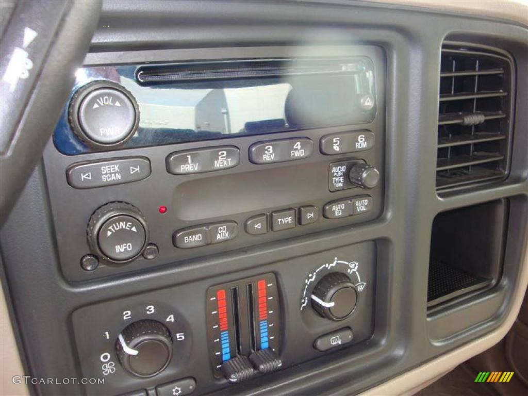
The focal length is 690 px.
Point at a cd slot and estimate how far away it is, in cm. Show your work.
Location: (247, 70)
Opposite edges: (136, 75), (363, 64)
Apparent size = √((363 - 136)² + (75 - 64)²) = 227 px
Real size ≈ 12.0 cm
Depth = focal length · real size / apparent size = 690 · 12.0 / 227 = 36.5 cm
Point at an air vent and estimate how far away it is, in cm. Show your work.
Location: (473, 115)
Opposite edges: (469, 183), (477, 47)
Apparent size = √((477 - 469)² + (183 - 47)²) = 136 px
Real size ≈ 9.4 cm
Depth = focal length · real size / apparent size = 690 · 9.4 / 136 = 47.7 cm
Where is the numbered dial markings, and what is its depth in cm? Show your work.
Location: (135, 342)
Opposite edges: (84, 367), (185, 325)
Apparent size = √((185 - 84)² + (367 - 325)²) = 109 px
Real size ≈ 5.8 cm
Depth = focal length · real size / apparent size = 690 · 5.8 / 109 = 36.7 cm
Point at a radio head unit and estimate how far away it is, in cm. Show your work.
Location: (213, 101)
Opposite edges: (62, 117), (374, 85)
Apparent size = √((374 - 62)² + (117 - 85)²) = 314 px
Real size ≈ 16.2 cm
Depth = focal length · real size / apparent size = 690 · 16.2 / 314 = 35.6 cm
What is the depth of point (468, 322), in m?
0.496
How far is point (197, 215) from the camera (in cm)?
36.8
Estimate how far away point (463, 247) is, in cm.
54.3
